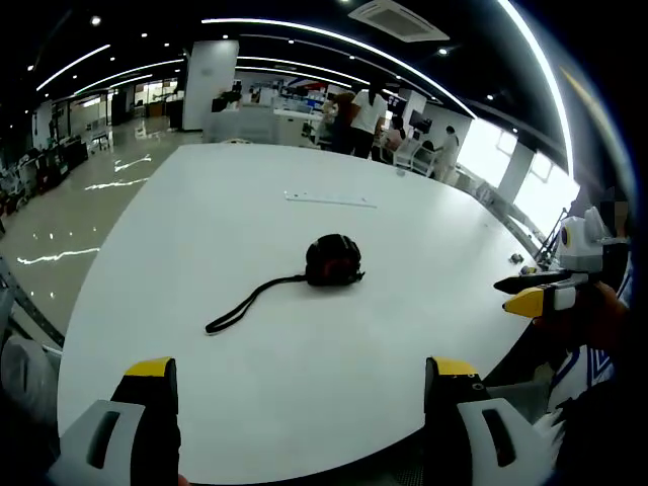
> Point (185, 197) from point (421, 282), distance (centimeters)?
61.5 cm
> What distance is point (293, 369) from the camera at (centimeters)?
25.0 cm
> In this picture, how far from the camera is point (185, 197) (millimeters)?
484 mm
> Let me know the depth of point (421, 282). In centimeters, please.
43.1 cm
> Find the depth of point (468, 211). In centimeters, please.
104.9 cm
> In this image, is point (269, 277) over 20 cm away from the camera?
Yes
